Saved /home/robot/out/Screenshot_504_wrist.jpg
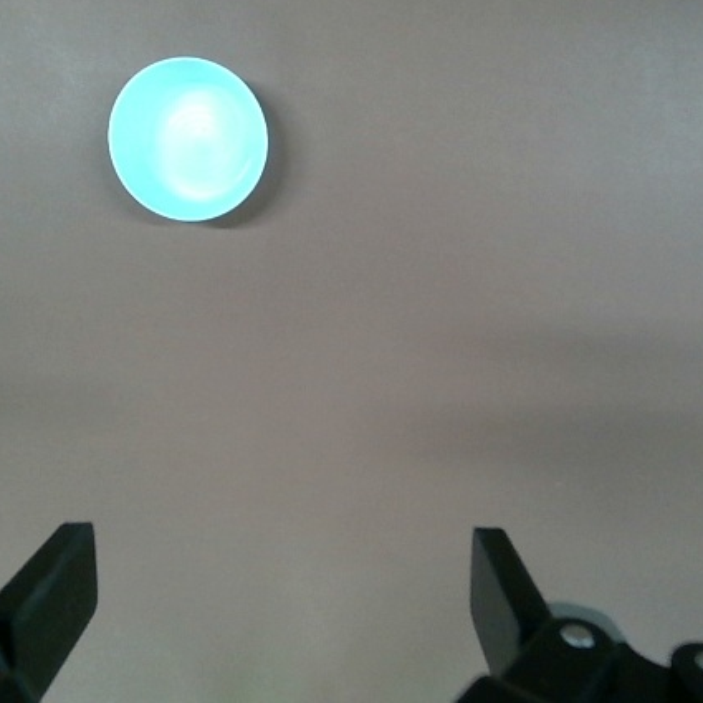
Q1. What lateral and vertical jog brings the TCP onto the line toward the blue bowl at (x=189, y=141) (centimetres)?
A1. left by 9.8; up by 15.1

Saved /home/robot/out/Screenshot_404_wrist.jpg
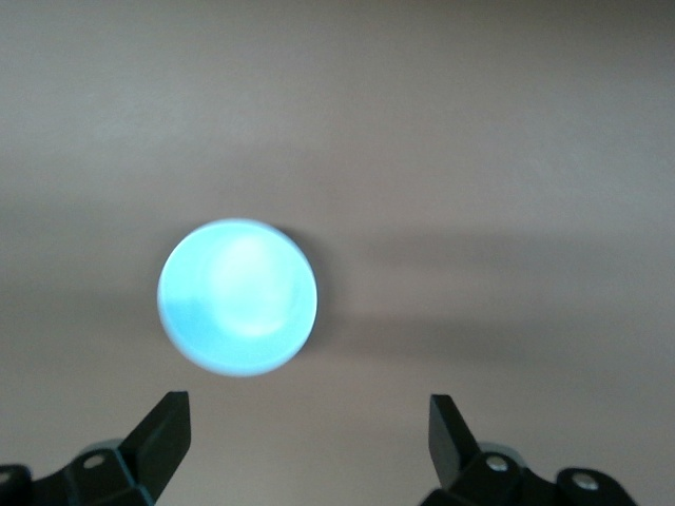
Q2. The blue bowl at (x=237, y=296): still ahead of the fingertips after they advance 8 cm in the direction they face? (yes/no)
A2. Yes.

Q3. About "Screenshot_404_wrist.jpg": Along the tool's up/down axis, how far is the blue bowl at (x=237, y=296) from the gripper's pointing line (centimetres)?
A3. up by 0.4

